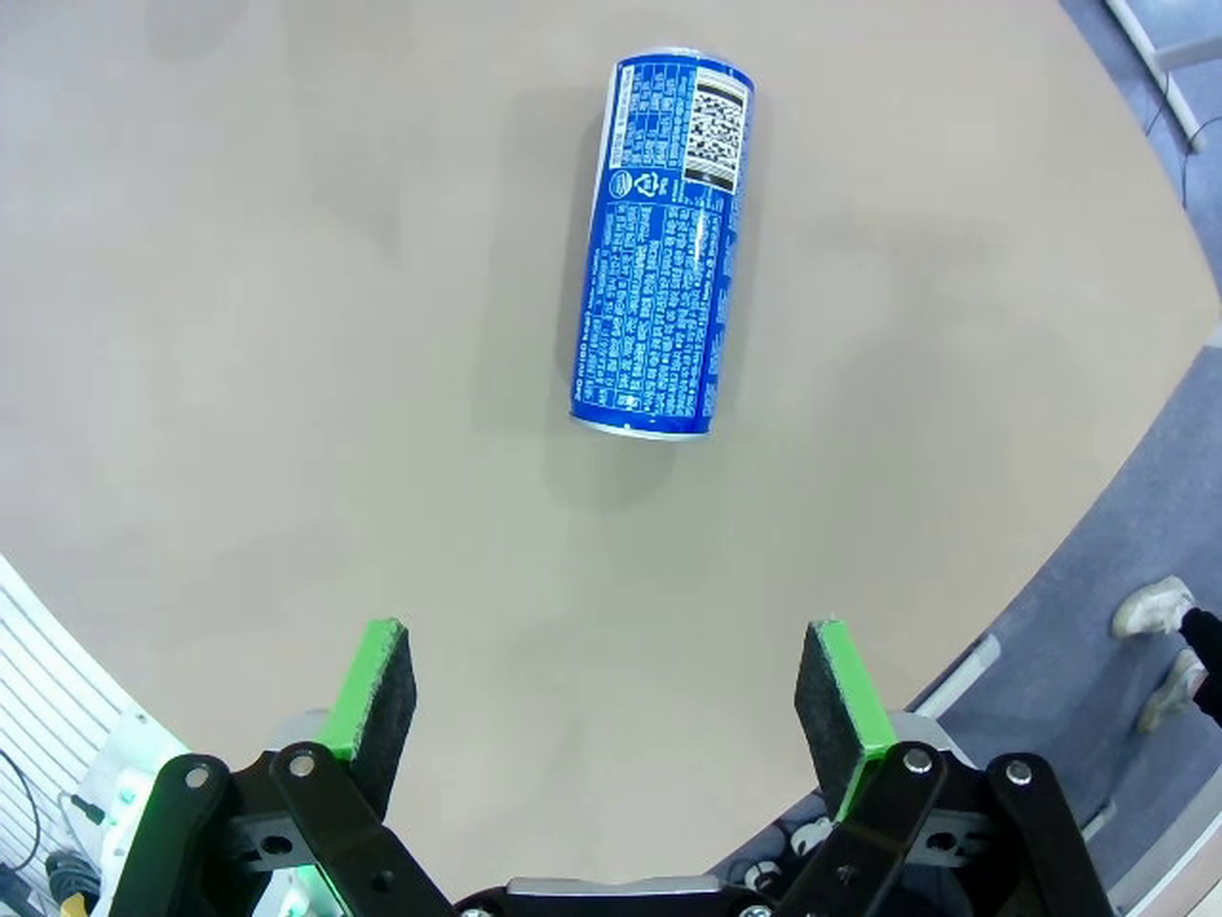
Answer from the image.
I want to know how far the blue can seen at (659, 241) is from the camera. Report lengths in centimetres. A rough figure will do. 22 cm
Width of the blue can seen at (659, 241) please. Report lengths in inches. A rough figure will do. 2 in
